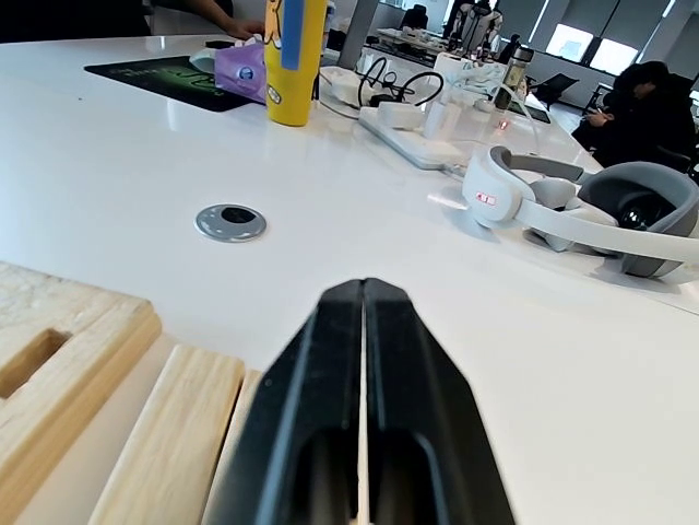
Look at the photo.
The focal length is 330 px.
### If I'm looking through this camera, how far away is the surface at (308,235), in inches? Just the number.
12.2

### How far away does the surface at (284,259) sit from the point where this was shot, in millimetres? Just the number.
275

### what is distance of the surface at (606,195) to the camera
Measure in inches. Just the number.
18.2

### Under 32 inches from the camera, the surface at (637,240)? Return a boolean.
True

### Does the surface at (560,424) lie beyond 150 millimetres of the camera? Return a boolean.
True

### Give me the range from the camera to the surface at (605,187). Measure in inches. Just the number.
18.1

